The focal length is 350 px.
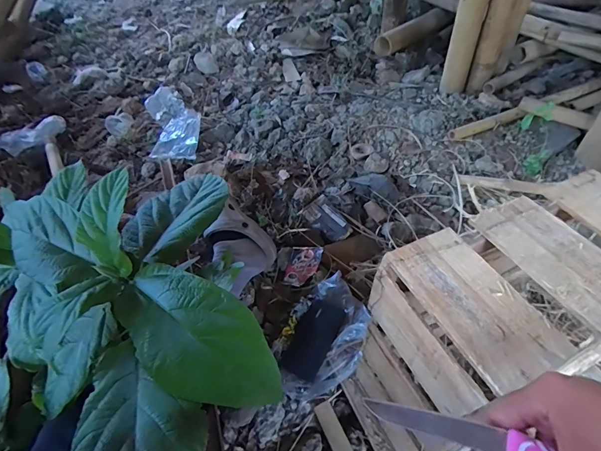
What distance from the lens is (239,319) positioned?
39.7cm

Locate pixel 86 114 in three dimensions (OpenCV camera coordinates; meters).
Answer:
(-0.793, -0.411, 1.298)

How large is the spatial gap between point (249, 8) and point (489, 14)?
1181 mm

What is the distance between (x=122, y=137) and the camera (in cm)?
115.7

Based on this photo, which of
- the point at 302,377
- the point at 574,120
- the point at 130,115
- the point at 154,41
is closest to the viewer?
the point at 302,377

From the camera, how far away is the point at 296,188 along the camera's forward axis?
102.5 centimetres

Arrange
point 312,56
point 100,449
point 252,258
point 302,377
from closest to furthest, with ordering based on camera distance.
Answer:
point 100,449, point 302,377, point 252,258, point 312,56

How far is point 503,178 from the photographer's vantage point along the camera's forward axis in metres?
1.018

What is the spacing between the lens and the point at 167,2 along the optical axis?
189.9 cm

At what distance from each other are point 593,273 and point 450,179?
705 millimetres

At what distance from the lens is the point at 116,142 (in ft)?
3.756

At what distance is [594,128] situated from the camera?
0.976m

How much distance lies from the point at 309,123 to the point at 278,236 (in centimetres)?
45.2

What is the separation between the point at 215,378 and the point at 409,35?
152.0 cm

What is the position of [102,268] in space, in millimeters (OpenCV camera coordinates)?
(-226, 49, 399)

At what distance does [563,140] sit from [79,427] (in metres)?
1.332

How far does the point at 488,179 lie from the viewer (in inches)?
40.56

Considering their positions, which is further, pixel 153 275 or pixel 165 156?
pixel 165 156

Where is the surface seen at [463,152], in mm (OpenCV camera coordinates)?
(497, -222, 1098)

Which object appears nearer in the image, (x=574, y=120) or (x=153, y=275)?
(x=153, y=275)

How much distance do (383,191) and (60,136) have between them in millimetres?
1021

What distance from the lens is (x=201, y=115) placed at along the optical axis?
122.1 cm

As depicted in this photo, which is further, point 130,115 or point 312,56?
point 312,56
